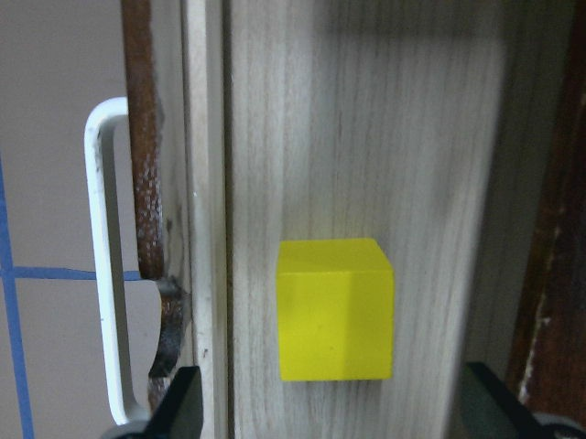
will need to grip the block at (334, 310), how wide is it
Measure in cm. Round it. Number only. 5
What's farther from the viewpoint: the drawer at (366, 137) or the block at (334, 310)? drawer
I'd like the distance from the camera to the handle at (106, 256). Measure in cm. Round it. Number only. 19
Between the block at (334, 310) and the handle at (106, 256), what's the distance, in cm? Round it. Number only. 10
